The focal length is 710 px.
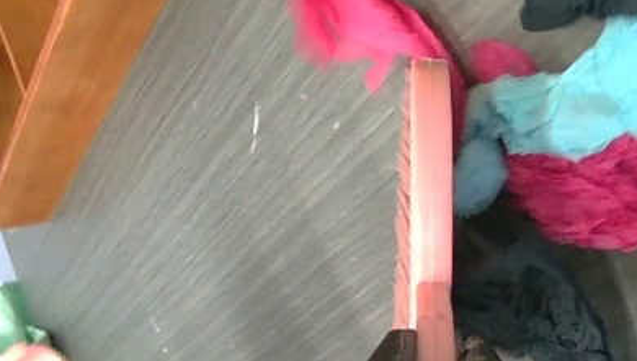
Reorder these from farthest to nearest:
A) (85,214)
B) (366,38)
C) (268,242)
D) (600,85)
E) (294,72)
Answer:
1. (85,214)
2. (268,242)
3. (294,72)
4. (366,38)
5. (600,85)

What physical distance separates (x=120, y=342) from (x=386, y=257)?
0.984ft

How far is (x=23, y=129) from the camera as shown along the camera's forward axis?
46.7cm

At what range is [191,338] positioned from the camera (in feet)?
1.430

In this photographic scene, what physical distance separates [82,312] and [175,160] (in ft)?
0.706

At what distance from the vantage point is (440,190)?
0.138 m

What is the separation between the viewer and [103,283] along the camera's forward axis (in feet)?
1.742

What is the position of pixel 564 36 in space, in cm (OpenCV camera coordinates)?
(7.5, -4.4, 21.1)

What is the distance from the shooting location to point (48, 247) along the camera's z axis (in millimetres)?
611

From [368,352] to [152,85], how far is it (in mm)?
209

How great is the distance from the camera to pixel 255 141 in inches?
13.88

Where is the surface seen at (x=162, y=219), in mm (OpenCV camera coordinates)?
(-90, 25, 442)

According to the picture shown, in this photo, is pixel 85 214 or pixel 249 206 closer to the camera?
pixel 249 206

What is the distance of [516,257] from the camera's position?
0.213 m

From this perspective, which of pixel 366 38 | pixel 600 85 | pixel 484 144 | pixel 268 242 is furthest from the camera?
pixel 268 242

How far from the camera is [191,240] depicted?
416 millimetres

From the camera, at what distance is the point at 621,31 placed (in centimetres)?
18.3

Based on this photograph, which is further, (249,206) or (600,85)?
(249,206)

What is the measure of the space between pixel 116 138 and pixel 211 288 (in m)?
0.128

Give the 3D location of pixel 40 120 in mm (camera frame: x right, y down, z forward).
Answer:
(-162, -34, 463)

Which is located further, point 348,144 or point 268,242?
point 268,242

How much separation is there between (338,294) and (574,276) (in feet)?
0.418

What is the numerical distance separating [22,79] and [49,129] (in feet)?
0.122
